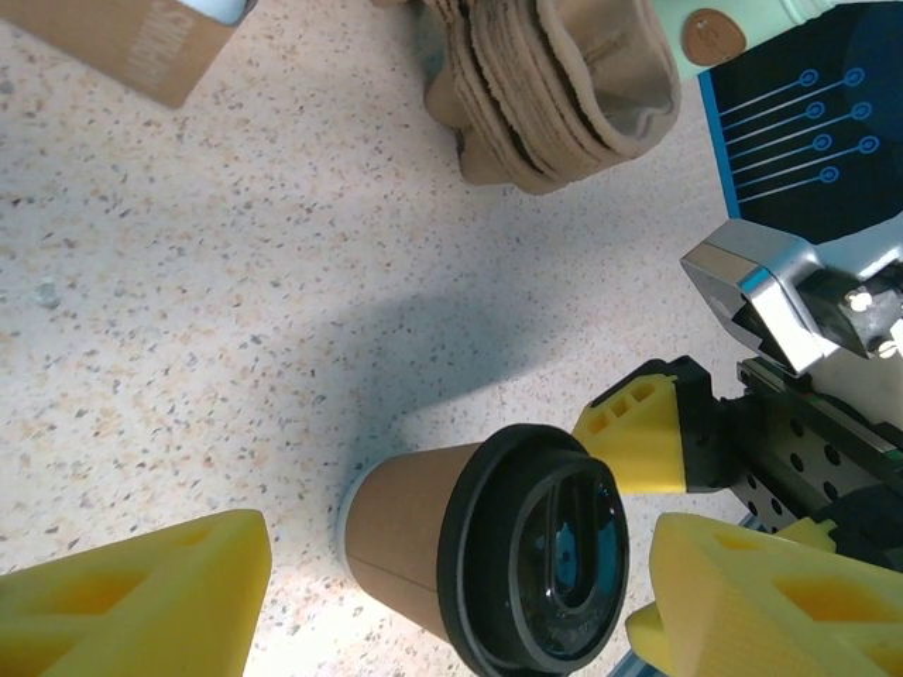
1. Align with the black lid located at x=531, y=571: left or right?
right
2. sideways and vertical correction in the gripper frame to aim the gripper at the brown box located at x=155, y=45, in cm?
10 to the left, 8 up
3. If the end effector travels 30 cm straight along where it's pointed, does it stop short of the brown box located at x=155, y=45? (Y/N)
N.
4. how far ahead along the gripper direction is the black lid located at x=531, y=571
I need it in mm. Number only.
52
